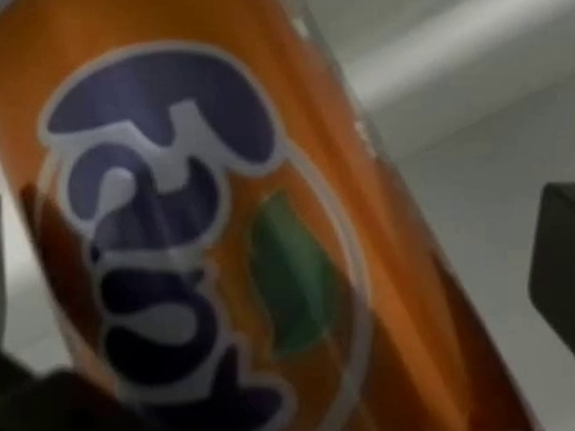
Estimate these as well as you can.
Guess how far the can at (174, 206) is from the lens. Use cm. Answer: About 13.8 centimeters.
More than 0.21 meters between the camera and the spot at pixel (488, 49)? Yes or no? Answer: yes
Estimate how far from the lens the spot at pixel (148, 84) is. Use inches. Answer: Its depth is about 5.6 inches.
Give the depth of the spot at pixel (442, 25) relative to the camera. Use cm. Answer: 25.3 centimeters from the camera.
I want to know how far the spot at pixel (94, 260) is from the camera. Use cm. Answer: Maybe 14.1 centimeters.
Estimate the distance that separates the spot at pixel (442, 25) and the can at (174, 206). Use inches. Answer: My estimate is 5.3 inches.
